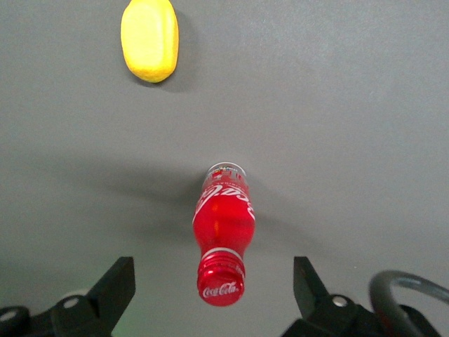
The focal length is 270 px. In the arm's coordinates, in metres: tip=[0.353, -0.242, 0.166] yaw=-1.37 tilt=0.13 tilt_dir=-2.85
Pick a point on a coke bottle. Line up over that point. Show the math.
Coke bottle: at (225, 220)
Where the gripper would land: (210, 261)
Gap right in the picture: about 0.009 m
Gap up in the picture: about 0.009 m
Picture right, in the arm's axes = (cos(yaw), sin(yaw)) = (cos(-1.37), sin(-1.37)) = (0.199, -0.980)
Picture up, in the arm's axes = (-sin(yaw), cos(yaw)) = (0.980, 0.199)
Move = gap right * picture right + gap up * picture up = 0.009 * (0.199, -0.980) + 0.009 * (0.980, 0.199) = (0.011, -0.007) m
New position = tip + move = (0.353, -0.242) + (0.011, -0.007) = (0.364, -0.249) m
Distance to move = sqrt(0.011^2 + (-0.007)^2) = 0.013 m
Already lined up (within 0.02 m)? 0.013 < 0.02, so yes
